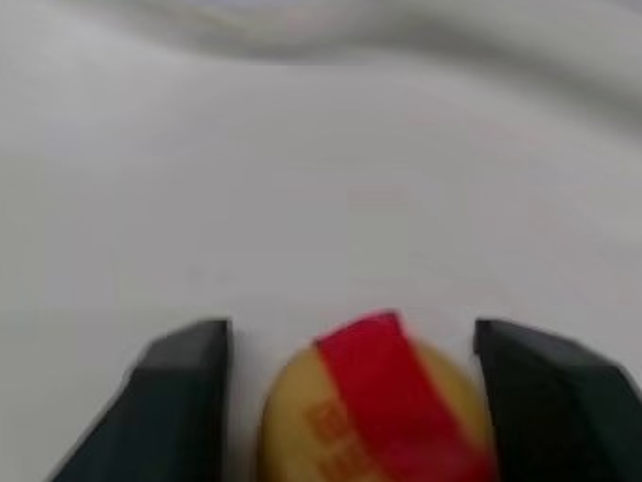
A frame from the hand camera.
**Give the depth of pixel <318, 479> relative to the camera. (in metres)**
0.081 meters

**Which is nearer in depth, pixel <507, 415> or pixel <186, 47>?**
Pixel <507, 415>

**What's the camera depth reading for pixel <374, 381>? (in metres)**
0.086 meters

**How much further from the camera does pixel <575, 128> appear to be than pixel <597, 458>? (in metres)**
0.064 meters

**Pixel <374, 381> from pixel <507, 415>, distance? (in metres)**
0.016 meters

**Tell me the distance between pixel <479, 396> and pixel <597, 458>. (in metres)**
0.022 meters

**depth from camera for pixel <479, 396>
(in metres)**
0.090 meters

